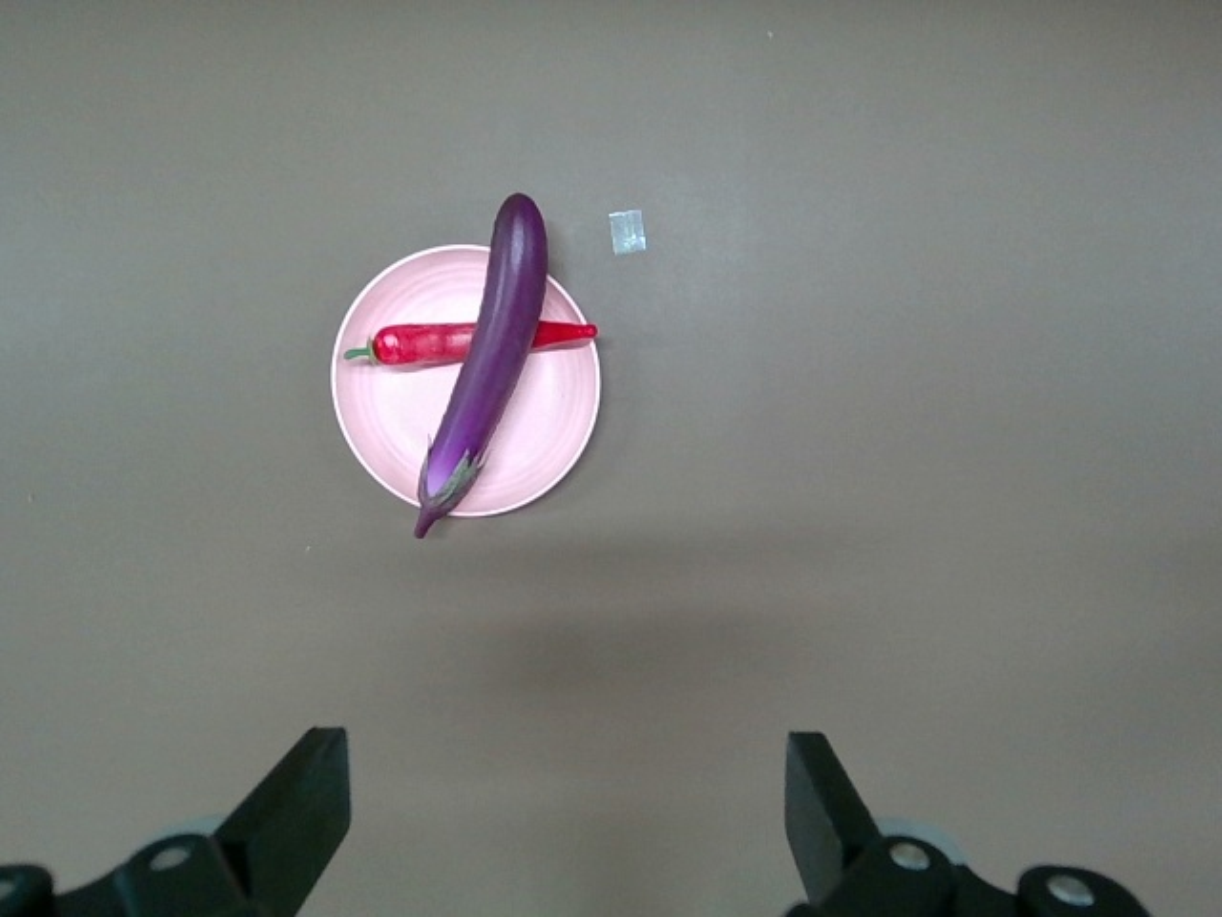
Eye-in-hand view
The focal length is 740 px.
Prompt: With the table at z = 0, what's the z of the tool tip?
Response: 41.2 centimetres

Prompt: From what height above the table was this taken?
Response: 56.8 centimetres

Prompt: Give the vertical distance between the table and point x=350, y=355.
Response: 2.6 centimetres

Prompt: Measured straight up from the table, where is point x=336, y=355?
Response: 2.2 centimetres

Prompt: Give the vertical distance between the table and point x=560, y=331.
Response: 2.6 centimetres

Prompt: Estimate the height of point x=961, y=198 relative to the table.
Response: 0.0 centimetres

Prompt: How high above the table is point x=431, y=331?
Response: 3.4 centimetres

